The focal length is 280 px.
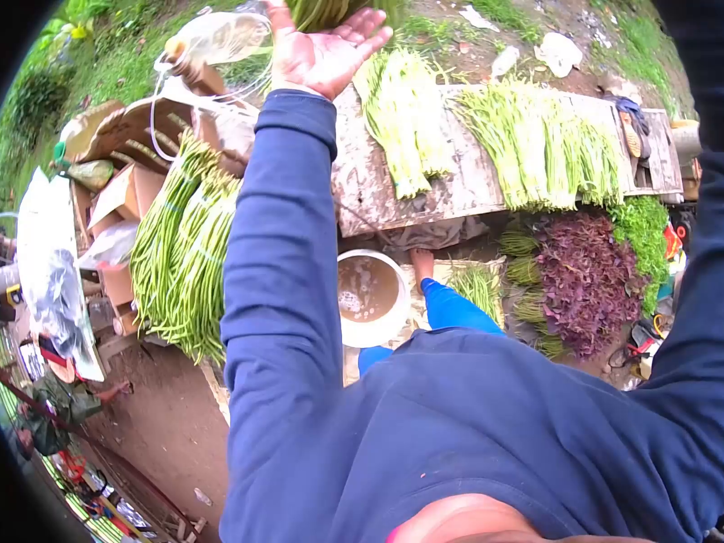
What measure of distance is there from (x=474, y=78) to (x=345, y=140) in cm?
94.0

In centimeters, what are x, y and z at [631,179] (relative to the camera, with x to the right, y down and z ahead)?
(125.9, -44.8, 78.9)

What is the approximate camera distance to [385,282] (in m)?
1.098

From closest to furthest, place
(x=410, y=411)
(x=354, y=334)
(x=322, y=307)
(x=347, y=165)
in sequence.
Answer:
(x=410, y=411)
(x=322, y=307)
(x=347, y=165)
(x=354, y=334)

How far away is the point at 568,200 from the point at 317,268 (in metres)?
0.970

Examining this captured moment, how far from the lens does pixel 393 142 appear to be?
72.8 centimetres

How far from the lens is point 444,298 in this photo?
802 mm

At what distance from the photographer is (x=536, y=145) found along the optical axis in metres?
0.703

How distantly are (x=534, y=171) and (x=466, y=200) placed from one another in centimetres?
25.7

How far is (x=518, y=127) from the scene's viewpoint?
0.698 m

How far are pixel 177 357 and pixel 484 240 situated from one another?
1.790 meters

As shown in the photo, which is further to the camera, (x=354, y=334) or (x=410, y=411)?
(x=354, y=334)

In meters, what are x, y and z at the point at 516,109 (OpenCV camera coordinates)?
(0.479, -0.529, 0.679)

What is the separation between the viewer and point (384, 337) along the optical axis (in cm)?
106.8

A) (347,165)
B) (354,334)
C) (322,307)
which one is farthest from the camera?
(354,334)

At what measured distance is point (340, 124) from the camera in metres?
0.730

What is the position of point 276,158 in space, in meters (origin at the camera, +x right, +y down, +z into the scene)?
(-0.076, -0.096, 0.218)

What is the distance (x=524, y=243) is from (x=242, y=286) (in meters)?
1.224

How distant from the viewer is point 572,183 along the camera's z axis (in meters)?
0.759

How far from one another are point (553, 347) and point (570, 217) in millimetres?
778

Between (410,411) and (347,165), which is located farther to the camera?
(347,165)

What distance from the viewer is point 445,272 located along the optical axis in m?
1.247
